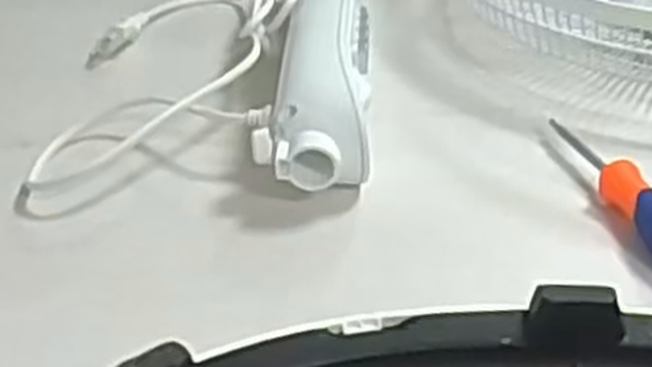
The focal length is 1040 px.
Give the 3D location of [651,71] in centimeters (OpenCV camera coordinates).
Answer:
(26.4, -9.1, 81.8)

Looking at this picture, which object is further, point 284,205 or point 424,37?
point 424,37

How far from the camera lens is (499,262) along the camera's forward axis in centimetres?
60.0

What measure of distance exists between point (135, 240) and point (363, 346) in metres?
0.291

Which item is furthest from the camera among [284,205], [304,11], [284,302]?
[304,11]

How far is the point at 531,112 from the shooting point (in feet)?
2.416

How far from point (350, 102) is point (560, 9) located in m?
0.266

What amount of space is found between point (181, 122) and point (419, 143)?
165 mm

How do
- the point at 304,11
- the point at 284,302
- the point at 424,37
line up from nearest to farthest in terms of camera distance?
1. the point at 284,302
2. the point at 304,11
3. the point at 424,37

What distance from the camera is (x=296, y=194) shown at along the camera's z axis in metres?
0.662

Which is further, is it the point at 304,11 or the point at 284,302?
the point at 304,11

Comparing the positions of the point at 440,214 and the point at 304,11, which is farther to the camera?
the point at 304,11

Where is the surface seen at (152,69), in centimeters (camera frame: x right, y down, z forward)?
(-13.2, -8.8, 83.5)

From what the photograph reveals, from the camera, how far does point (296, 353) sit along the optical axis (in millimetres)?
377

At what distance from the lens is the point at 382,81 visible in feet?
2.526

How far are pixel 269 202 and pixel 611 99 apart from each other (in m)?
0.280

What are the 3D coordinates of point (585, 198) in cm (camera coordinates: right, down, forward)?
(16.2, 1.0, 63.5)

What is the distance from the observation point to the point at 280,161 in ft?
2.055

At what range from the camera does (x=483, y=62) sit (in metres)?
0.811

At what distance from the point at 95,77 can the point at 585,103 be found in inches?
14.57

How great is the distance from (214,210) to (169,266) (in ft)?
0.176

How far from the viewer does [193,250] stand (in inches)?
24.68

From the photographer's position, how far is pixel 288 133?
0.632 m
